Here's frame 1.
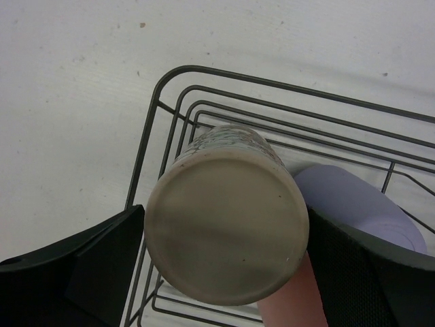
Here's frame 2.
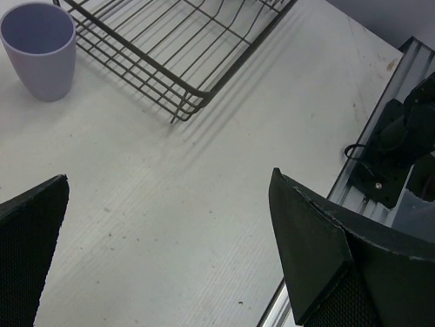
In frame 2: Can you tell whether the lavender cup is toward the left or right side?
Left
